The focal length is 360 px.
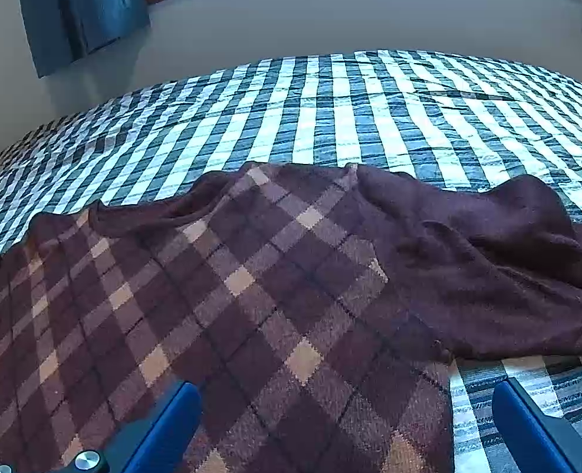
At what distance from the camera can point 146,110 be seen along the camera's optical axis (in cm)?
54.7

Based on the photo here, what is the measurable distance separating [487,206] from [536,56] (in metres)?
0.907

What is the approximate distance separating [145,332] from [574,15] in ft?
3.960

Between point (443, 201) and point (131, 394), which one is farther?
point (443, 201)

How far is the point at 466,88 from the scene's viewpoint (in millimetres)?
450

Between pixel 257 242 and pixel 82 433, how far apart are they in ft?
0.532

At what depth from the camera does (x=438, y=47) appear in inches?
30.33

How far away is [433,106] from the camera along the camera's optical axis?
0.412m

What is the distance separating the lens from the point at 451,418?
12.5cm

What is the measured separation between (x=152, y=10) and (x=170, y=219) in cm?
73.6

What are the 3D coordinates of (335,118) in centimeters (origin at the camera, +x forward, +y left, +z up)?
(40.9, -4.9, 14.0)

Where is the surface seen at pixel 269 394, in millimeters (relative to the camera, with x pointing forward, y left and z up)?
(153, 11, -71)

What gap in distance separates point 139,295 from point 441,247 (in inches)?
7.61

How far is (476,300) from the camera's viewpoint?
0.165 meters

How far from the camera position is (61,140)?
0.589 m

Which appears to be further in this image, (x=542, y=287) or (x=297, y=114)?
(x=297, y=114)

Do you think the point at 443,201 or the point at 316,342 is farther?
the point at 443,201

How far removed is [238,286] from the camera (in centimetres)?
21.2

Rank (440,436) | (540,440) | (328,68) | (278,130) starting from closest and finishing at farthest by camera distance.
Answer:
(540,440) → (440,436) → (278,130) → (328,68)

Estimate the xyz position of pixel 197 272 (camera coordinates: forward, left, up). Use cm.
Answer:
(22.9, 6.1, -2.2)

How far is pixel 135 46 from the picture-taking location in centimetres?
76.4

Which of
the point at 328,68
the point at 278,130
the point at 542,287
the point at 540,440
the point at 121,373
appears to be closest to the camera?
the point at 540,440

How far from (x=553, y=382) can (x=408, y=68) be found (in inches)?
21.69
